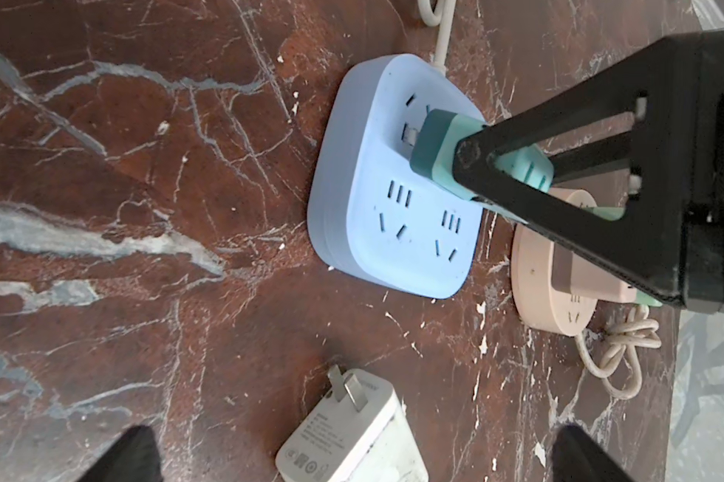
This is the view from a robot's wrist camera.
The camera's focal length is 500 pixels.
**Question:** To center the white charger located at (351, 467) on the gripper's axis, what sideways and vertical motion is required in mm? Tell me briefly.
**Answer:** Move the gripper 2 mm left and 104 mm down.

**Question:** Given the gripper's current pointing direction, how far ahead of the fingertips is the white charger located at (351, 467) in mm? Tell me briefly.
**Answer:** Approx. 70 mm.

